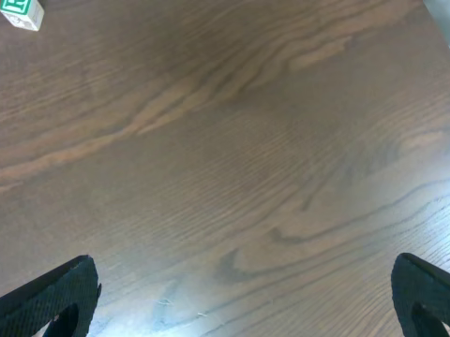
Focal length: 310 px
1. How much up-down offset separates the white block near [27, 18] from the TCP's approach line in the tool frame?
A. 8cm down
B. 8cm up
B
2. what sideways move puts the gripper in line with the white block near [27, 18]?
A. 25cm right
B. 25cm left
B
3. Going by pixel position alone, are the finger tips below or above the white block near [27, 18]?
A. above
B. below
B
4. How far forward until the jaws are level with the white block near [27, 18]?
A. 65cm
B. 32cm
B
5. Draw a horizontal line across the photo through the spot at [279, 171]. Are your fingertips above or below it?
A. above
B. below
B
